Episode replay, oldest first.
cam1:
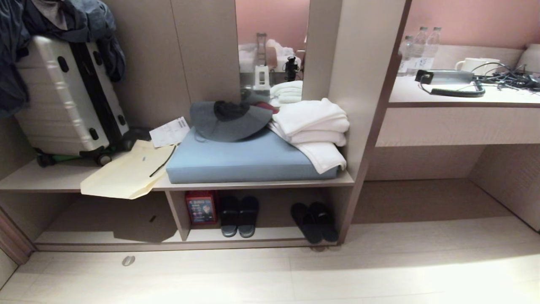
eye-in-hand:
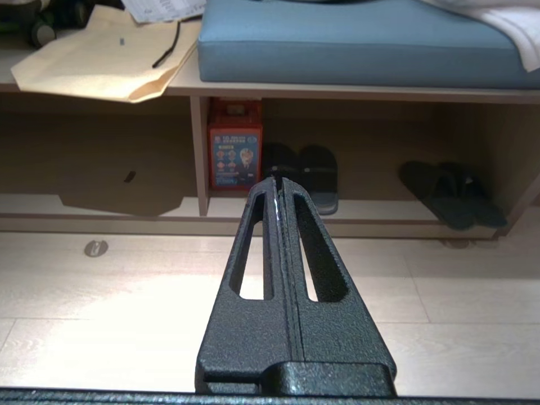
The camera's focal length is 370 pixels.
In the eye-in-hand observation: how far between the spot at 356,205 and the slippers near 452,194 ~0.264 m
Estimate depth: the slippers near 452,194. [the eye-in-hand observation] ~1.020 m
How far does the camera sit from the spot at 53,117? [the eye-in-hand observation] ~1.194 m
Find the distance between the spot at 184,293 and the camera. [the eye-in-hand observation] ~0.843 m
